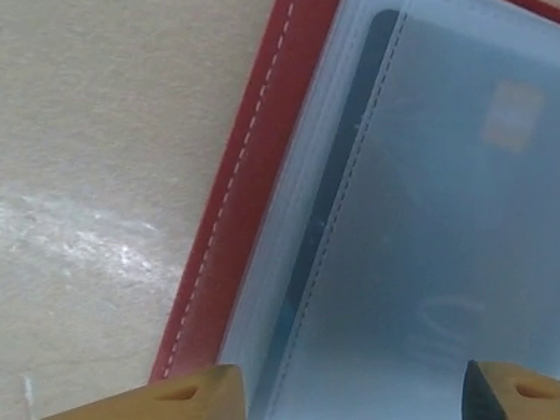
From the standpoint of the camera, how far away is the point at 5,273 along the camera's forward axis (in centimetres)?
12.6

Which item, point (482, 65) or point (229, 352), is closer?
point (482, 65)

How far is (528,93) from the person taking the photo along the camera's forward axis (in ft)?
0.304

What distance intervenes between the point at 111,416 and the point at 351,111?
2.31 inches

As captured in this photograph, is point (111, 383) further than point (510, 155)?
Yes

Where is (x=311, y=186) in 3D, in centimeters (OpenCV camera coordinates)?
(0.6, -0.4, 10.5)

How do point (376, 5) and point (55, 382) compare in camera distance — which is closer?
point (376, 5)

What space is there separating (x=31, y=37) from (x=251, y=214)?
0.052 metres

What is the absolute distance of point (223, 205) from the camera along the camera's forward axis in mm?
114

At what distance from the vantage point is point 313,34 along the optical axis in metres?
0.102

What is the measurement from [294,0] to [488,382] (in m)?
0.071

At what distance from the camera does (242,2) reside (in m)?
0.105

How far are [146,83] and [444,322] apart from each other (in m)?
0.071

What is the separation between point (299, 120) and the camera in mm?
104

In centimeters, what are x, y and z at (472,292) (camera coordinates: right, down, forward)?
(3.5, 1.5, 10.5)

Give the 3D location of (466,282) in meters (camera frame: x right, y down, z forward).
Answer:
(0.034, 0.013, 0.104)

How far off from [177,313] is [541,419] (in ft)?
0.245

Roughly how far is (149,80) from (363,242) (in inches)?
1.97

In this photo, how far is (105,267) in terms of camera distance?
0.123m

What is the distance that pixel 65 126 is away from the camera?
0.116 m

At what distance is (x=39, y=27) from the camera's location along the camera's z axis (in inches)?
4.36
